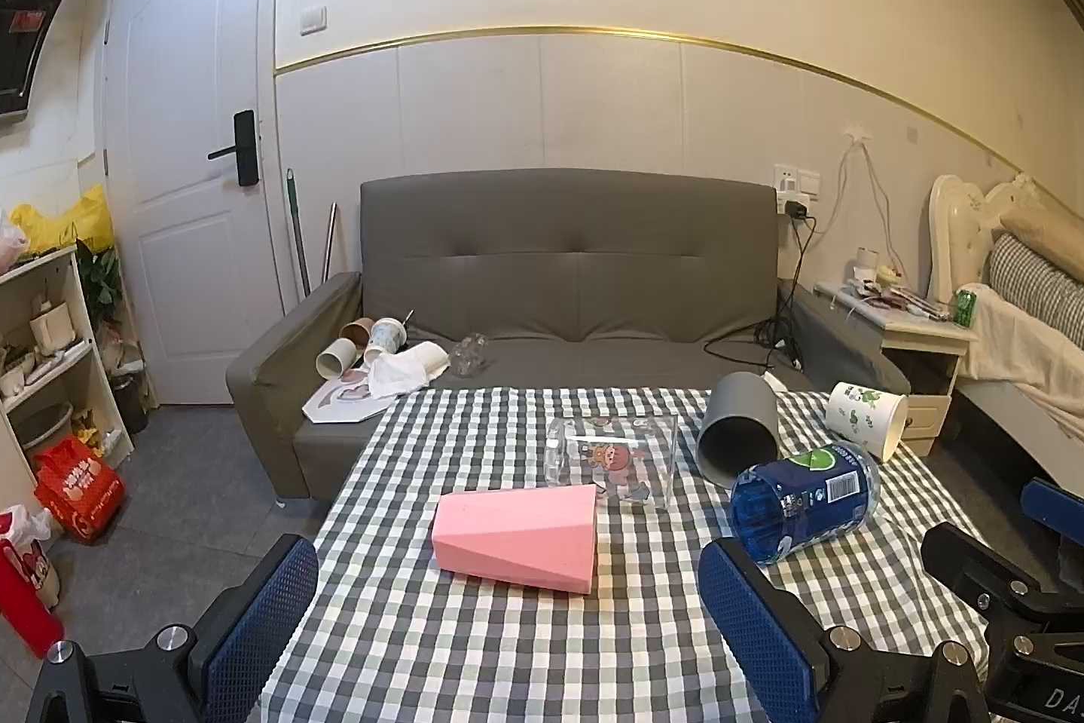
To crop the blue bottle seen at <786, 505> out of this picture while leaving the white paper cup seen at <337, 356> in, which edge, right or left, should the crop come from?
Right.
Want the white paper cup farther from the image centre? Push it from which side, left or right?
Right.
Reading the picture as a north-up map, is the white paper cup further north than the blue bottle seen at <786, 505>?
Yes.
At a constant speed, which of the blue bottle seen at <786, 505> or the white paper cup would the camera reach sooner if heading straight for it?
The blue bottle.
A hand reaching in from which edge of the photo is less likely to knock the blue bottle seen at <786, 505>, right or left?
Left.
